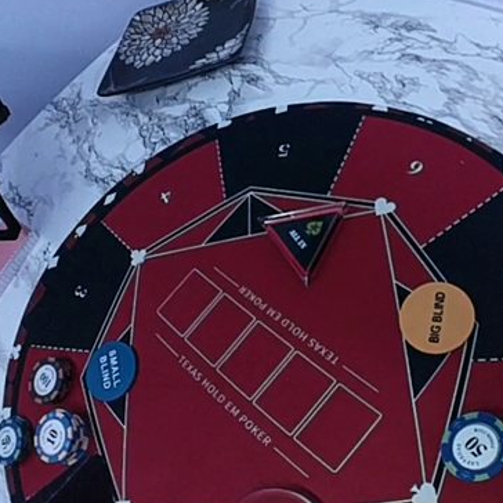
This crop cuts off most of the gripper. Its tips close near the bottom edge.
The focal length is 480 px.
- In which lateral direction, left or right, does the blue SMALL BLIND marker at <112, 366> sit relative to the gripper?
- left
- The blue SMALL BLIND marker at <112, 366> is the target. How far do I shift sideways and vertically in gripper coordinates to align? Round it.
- left by 15 centimeters / down by 14 centimeters
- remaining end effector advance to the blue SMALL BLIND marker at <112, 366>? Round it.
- 20 centimeters
